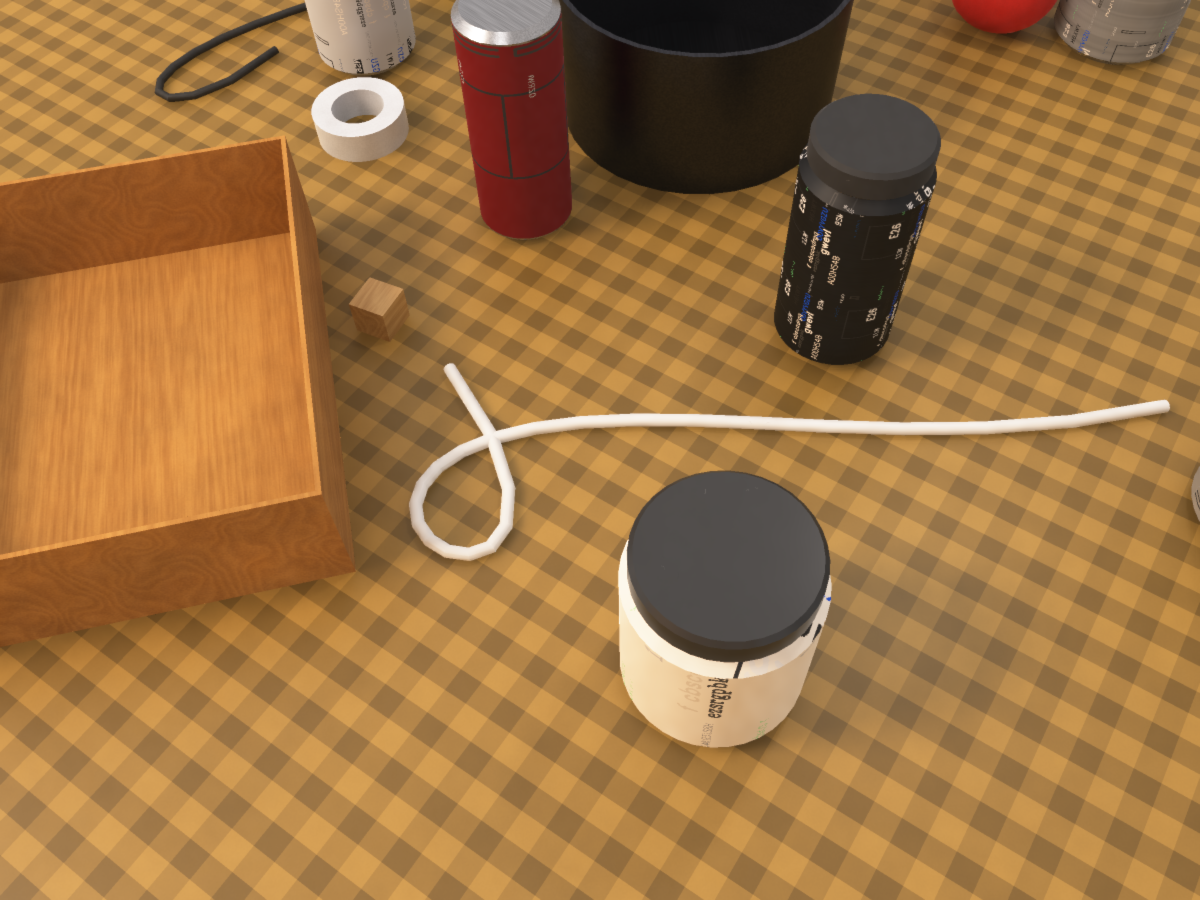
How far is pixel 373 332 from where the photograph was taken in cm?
57.3

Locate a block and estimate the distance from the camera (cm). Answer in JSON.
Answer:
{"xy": [379, 309], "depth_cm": 55.9}

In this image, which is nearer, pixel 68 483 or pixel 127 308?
pixel 68 483

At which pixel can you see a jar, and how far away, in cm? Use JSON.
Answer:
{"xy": [721, 606], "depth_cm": 37.5}

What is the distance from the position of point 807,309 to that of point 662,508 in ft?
0.578

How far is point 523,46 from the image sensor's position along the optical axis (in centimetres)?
50.7

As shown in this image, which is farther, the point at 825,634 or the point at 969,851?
the point at 825,634

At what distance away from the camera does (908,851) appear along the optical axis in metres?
0.422

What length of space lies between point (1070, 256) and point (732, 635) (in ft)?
1.173

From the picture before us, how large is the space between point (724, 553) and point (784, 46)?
0.994 ft

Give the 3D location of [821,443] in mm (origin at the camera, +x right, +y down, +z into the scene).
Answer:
(109, -3, 531)

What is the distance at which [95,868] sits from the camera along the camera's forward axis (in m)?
0.425

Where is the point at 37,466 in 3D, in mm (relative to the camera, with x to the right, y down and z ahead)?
(-276, 8, 530)

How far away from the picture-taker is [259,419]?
543 millimetres

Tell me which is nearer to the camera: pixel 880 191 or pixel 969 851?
pixel 969 851

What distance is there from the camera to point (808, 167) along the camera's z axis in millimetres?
480

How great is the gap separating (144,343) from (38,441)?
0.073 m

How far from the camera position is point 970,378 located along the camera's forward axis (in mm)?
552

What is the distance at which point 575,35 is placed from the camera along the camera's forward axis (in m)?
0.587
